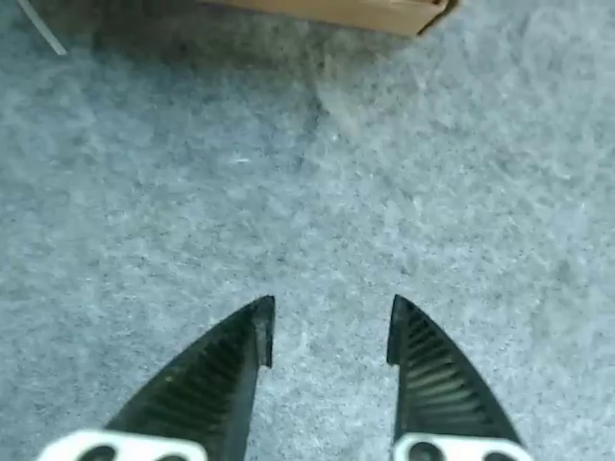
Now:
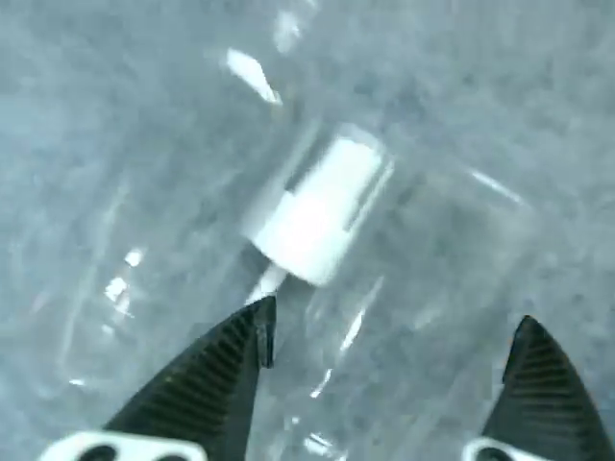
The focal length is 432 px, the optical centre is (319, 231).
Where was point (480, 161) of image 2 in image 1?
out of view
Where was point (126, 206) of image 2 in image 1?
out of view
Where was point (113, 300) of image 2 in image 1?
out of view
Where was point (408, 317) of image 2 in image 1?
out of view
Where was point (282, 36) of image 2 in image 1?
out of view
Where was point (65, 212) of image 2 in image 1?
out of view
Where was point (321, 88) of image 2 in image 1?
out of view
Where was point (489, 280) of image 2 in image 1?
out of view
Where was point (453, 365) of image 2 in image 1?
out of view
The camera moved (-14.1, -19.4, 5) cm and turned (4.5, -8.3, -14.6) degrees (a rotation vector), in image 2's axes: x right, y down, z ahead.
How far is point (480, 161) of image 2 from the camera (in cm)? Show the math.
Same point in image 1: out of view, so can't triangulate
Depth by eye ≈ 12.3 cm
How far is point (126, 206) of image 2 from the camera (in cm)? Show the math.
Same point in image 1: out of view, so can't triangulate
Depth by eye ≈ 14.0 cm
